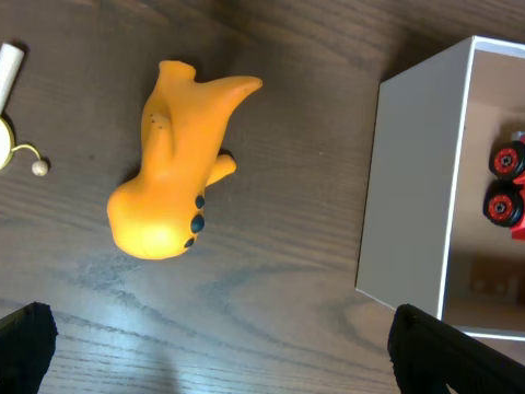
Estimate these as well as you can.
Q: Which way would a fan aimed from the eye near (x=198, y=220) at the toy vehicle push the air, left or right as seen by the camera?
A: Right
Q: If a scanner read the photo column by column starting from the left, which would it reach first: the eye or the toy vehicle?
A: The eye
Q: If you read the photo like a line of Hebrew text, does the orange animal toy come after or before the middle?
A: After
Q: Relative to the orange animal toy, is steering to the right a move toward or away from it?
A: Away from
